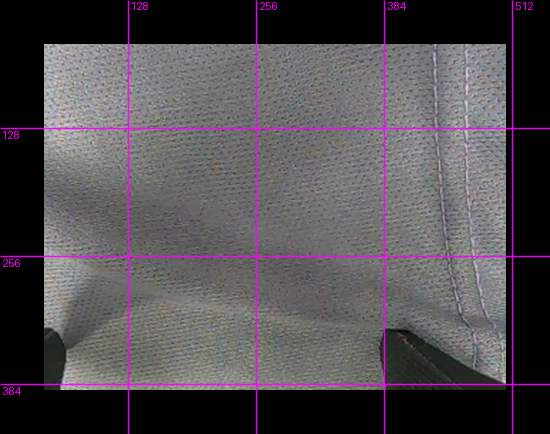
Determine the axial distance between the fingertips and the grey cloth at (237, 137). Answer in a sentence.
For the fingertips to be even with the grey cloth at (237, 137), the arm must advance 2.4 cm.
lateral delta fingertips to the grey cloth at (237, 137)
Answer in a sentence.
To line the gripper up with the grey cloth at (237, 137), it needs to move 0.6 cm right.
